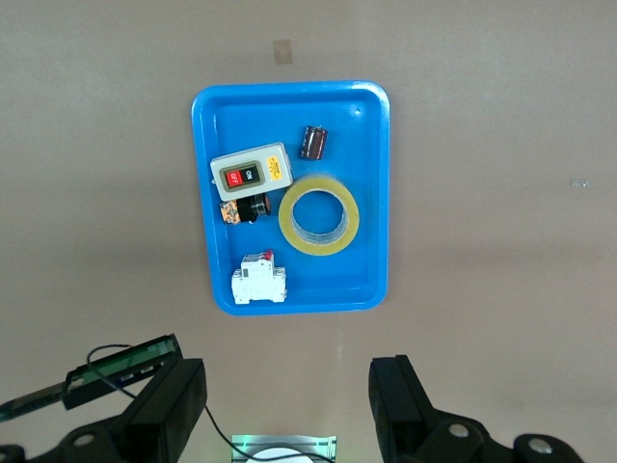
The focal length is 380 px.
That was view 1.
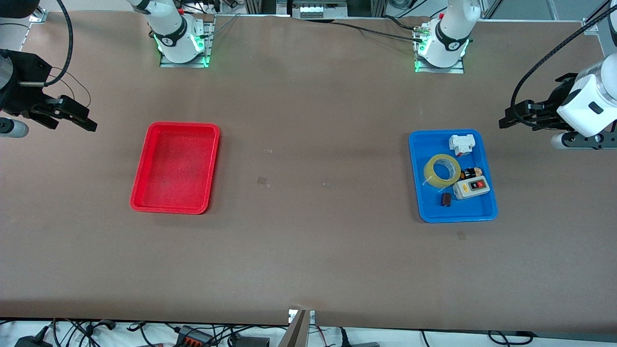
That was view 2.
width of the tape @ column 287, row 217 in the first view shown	4.3 in
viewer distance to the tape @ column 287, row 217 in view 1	20.3 in
